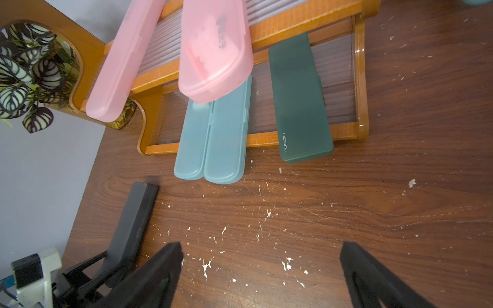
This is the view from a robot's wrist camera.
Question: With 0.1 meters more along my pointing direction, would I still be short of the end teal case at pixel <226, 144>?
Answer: Yes

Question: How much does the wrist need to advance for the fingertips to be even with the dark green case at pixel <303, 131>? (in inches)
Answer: 6.3

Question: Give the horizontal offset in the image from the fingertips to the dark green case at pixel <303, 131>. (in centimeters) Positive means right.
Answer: 6.6

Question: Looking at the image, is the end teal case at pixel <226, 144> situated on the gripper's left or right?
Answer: left

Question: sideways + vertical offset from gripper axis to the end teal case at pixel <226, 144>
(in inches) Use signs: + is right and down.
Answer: (-1.9, 1.2)

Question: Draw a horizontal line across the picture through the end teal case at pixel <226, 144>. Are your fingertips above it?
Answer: No

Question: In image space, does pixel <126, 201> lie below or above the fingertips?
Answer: Above

